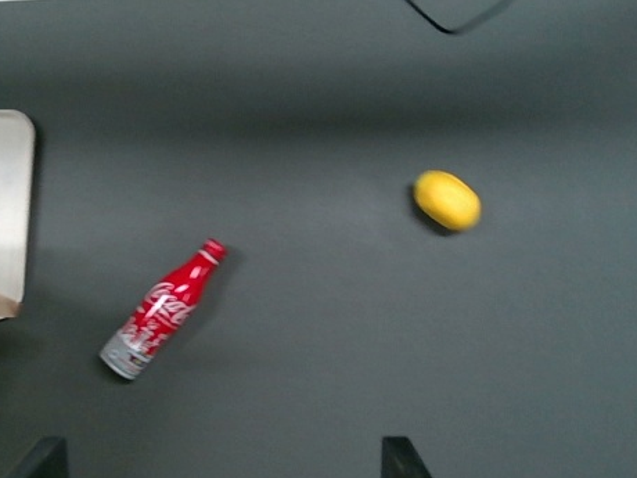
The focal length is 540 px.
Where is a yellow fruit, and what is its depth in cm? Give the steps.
Location: (442, 194)
Endpoints: (419, 176), (475, 223)
Size in pixels = sqrt((475 - 419)**2 + (223 - 176)**2) = 73 px
Real size ~ 8.5 cm
Distance = focal length * real size / size in pixels = 540 * 8.5 / 73 = 62.9 cm
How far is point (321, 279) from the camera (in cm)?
65.4
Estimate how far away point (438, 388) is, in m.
0.639
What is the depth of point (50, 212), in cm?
67.1
